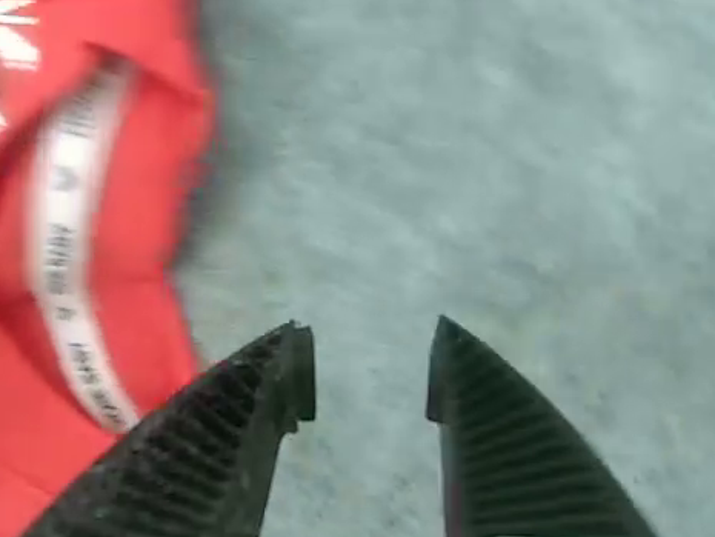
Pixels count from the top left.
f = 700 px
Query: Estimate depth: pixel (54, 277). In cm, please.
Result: The depth is 17.3 centimetres.
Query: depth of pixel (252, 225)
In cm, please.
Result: Depth: 17.0 centimetres.
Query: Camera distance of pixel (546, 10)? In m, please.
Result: It's 0.153 metres away.
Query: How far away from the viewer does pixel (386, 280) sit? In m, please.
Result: It's roughly 0.175 metres from the lens.
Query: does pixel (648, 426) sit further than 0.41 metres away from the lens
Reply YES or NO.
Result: NO
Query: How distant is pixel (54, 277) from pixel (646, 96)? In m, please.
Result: It's about 0.148 metres.
